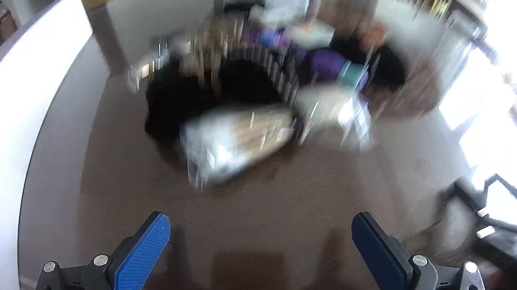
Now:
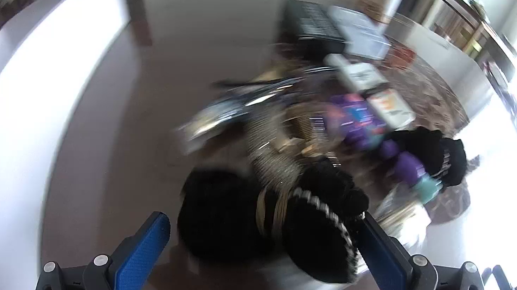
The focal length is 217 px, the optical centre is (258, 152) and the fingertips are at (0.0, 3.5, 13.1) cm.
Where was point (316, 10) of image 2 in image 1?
out of view
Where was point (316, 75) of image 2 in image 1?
[238, 26]
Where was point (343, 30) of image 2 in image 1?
out of view
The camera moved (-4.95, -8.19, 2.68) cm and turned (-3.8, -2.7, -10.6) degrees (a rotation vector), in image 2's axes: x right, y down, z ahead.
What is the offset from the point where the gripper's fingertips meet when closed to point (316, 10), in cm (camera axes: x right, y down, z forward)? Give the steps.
In image 1: out of view, so can't triangulate
Estimated depth ≈ 23.1 cm
Right of the camera ≈ 7.4 cm
Down from the camera ≈ -18.5 cm
Offset = (right, down, depth) − fingertips = (7.4, -18.5, 23.1) − (0.0, 3.5, 13.1) = (7.4, -22.0, 10.0) cm
Would the fingertips close on that exact spot? no
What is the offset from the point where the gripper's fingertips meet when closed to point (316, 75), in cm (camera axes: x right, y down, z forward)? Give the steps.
In image 1: (238, 26)
Lens distortion: too large to triangulate
Estimated depth ≈ 20.2 cm
Right of the camera ≈ 5.8 cm
Down from the camera ≈ -7.7 cm
Offset = (right, down, depth) − fingertips = (5.8, -7.7, 20.2) − (0.0, 3.5, 13.1) = (5.8, -11.2, 7.1) cm
Would the fingertips close on that exact spot? no
